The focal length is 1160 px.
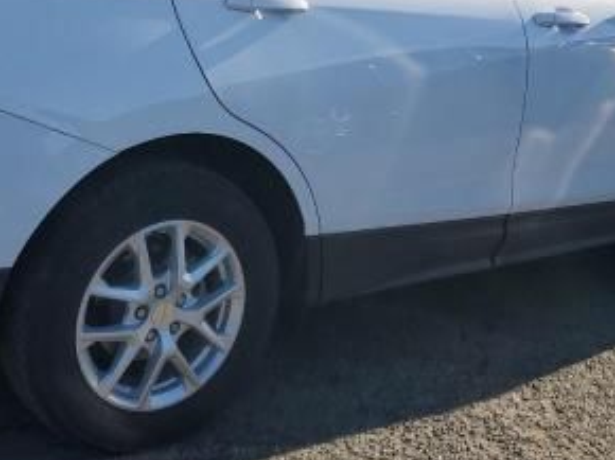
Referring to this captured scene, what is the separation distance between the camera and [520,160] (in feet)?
12.6

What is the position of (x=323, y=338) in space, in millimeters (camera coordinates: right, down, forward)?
(54, 375, 4124)

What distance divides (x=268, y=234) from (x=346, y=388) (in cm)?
72

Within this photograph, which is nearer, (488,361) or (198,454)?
(198,454)

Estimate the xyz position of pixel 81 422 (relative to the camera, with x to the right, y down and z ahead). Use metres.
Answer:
(-0.59, 0.50, 3.06)

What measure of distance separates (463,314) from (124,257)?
5.86ft

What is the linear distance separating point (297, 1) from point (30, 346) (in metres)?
1.16

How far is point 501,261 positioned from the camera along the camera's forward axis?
13.2 feet

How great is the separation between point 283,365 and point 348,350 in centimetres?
27

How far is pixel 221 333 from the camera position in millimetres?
3272

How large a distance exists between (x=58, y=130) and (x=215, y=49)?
49cm

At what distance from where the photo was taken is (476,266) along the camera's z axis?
393cm

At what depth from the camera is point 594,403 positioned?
3781mm

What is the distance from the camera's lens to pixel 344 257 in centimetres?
350

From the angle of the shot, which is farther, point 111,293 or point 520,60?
point 520,60

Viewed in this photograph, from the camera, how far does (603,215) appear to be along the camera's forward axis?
4279mm

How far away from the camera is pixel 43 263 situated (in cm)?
286

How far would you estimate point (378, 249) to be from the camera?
141 inches

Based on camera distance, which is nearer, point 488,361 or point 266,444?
point 266,444

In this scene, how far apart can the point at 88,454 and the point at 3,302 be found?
54 centimetres

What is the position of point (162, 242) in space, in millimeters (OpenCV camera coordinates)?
(-388, 33, 3095)
